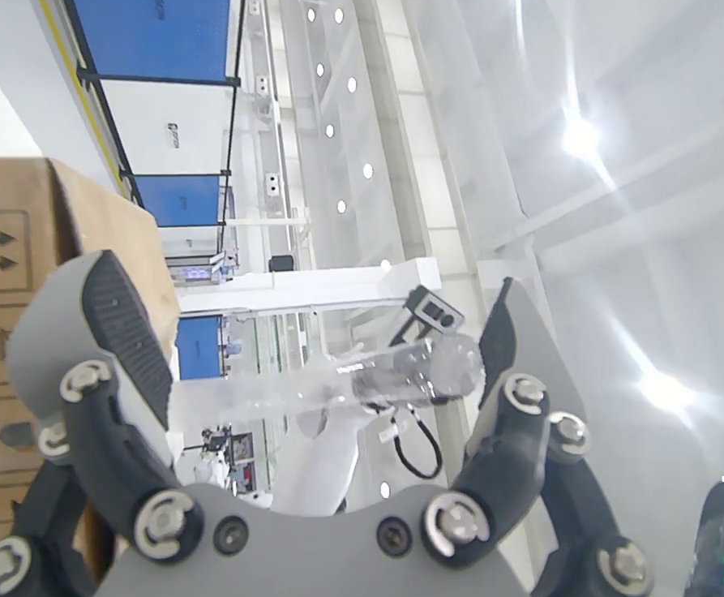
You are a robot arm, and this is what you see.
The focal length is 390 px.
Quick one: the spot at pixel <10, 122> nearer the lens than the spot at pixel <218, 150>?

yes

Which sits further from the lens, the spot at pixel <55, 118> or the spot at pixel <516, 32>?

the spot at pixel <516, 32>

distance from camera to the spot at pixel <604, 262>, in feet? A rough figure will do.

13 ft

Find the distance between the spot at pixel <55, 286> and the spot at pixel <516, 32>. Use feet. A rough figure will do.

18 ft

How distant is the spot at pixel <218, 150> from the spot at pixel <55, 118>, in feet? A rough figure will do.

5 ft

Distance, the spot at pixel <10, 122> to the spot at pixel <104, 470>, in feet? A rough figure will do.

2 ft

